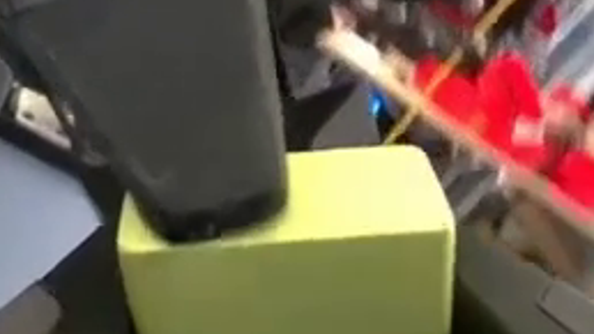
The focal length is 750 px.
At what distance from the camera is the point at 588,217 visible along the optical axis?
2.908m

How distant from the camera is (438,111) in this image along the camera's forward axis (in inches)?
103.81

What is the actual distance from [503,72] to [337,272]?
2.781m

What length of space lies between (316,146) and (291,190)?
0.209 feet

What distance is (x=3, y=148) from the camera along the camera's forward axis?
52.2cm

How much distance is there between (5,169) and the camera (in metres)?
0.504

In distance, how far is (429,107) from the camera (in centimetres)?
261.7

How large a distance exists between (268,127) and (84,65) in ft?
0.070

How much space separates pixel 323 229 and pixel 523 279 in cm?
2.5

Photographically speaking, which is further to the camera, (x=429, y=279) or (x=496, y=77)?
(x=496, y=77)

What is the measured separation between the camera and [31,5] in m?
0.081

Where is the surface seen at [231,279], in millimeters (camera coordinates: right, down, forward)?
(-6, 11, 72)

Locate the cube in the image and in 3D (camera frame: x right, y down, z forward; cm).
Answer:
[288,295], at (-0.1, 1.2, 7.2)

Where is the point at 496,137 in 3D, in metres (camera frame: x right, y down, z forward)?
(0.682, -0.113, 2.728)

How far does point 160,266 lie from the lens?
71 millimetres

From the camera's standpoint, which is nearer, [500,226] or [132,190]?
[132,190]

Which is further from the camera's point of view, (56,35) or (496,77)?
(496,77)

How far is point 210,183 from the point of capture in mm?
68
